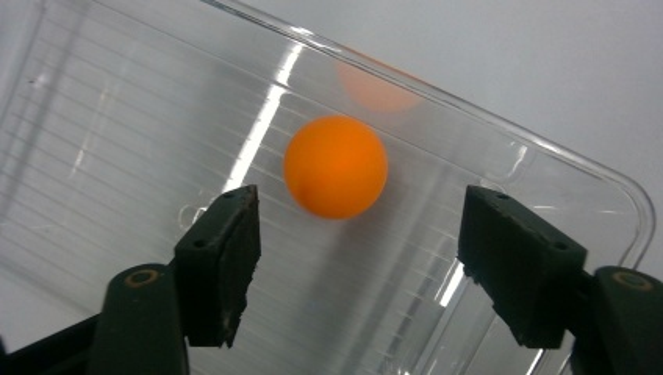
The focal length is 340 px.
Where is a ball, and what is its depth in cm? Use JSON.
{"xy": [336, 166], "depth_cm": 12.2}
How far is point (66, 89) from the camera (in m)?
0.18
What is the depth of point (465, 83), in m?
0.15
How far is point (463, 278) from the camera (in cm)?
15.5
